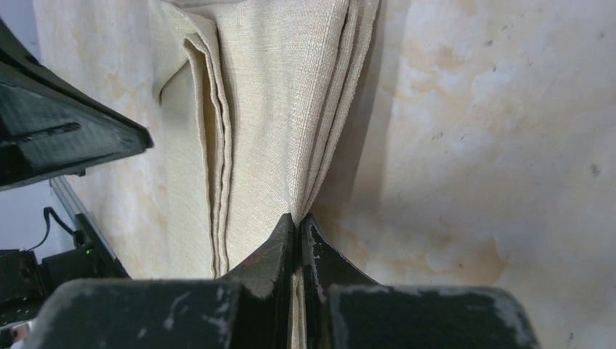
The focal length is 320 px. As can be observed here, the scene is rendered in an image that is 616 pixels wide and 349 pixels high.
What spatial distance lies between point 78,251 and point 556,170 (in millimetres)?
558

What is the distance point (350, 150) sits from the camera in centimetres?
14.2

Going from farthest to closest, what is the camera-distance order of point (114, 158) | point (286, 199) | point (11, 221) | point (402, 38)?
point (11, 221) > point (114, 158) > point (286, 199) > point (402, 38)

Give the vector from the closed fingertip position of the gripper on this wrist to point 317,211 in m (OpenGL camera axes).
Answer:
(0.009, 0.002, -0.013)

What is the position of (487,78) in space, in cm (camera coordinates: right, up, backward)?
(5.8, 3.2, -10.1)

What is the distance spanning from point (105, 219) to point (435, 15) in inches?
18.79

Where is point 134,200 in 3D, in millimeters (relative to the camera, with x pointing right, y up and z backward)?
(-189, -26, -341)

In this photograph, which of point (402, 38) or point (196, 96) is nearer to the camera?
point (402, 38)

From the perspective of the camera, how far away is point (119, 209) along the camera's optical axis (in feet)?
1.266

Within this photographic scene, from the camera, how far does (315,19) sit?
0.119 meters

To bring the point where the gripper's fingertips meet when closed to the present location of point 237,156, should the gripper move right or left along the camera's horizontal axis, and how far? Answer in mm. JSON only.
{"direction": "left", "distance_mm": 39}

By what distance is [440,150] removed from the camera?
0.379 feet

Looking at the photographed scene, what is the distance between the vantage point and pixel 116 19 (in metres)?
0.286

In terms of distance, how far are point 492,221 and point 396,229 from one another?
0.123 feet

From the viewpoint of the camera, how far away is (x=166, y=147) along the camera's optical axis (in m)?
0.262

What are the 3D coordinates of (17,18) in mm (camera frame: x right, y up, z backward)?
(-473, 257, -508)

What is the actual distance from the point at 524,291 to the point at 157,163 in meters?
0.281

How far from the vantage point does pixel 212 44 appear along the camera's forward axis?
0.582 feet

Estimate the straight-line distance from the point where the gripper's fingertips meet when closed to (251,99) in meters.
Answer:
0.072

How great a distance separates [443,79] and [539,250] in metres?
0.065

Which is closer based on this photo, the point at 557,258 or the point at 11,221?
the point at 557,258

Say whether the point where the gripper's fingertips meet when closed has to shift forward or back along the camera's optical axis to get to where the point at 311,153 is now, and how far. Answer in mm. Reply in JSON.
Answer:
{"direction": "back", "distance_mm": 19}

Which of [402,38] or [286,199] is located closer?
[402,38]

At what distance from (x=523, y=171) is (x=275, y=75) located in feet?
0.362

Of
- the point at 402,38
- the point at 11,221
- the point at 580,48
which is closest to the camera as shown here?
the point at 580,48

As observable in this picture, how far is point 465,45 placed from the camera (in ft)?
0.340

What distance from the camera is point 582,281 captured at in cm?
9.5
